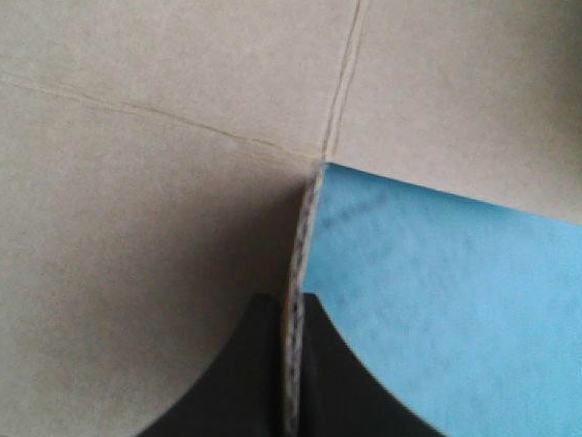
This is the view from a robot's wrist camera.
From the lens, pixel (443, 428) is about 19.3 centimeters away.
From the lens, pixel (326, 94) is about 17.5 centimeters away.
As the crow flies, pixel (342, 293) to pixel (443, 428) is 6.4 centimeters.
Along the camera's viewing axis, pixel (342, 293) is 18.2 centimeters out.
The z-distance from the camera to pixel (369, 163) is 17.9 centimeters.
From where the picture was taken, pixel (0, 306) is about 16.0 centimeters away.
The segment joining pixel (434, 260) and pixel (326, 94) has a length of 7.1 centimeters.
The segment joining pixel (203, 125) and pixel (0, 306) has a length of 8.5 centimeters.
